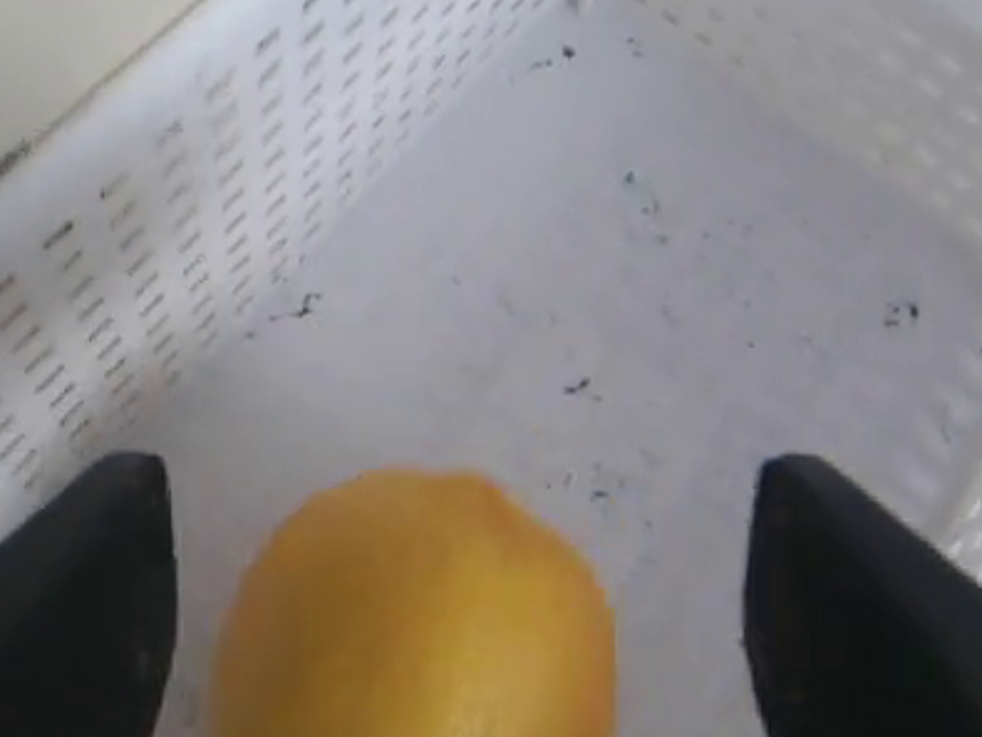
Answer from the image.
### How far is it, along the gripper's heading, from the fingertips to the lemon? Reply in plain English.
Something like 2.9 centimetres.

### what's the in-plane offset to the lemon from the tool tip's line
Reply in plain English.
That's 0.6 centimetres left and 4.1 centimetres down.

